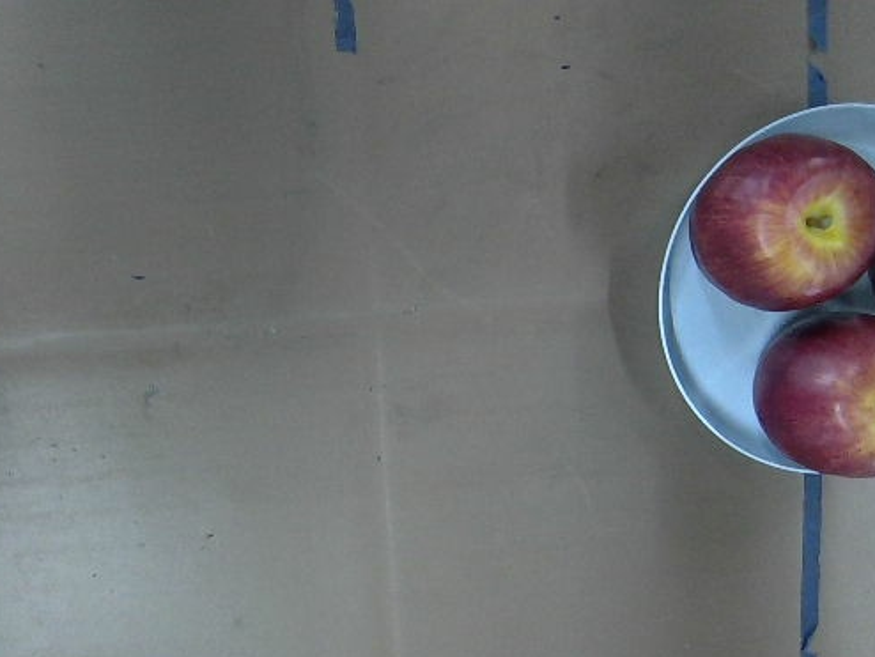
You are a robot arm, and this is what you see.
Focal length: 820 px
Let me know whether the apple at (787, 218) exceeds 100 millimeters in width. Yes or no?
No
Who's closer to the camera, the apple at (787, 218) or the silver plate? Answer in a sentence.
The apple sits closer.
